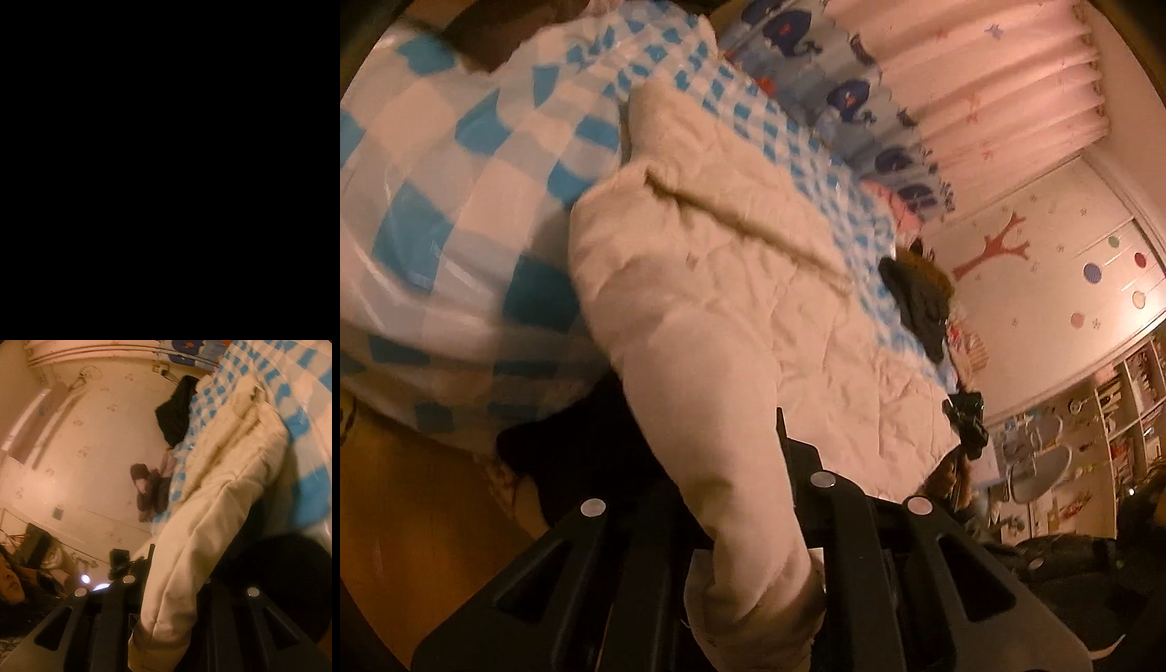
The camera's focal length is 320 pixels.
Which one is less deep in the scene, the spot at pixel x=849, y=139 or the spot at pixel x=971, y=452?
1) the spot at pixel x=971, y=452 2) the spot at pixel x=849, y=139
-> 1) the spot at pixel x=971, y=452
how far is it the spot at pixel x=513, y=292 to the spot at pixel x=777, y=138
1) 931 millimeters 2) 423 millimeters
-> 1) 931 millimeters
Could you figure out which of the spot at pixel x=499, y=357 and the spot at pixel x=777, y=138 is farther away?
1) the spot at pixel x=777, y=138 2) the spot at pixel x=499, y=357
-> 1) the spot at pixel x=777, y=138
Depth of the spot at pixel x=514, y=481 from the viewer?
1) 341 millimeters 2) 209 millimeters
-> 1) 341 millimeters
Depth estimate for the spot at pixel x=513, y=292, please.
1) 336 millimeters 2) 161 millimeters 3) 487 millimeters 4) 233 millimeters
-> 2) 161 millimeters
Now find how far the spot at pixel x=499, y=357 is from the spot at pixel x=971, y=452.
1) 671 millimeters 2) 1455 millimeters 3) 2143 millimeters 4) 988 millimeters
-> 1) 671 millimeters
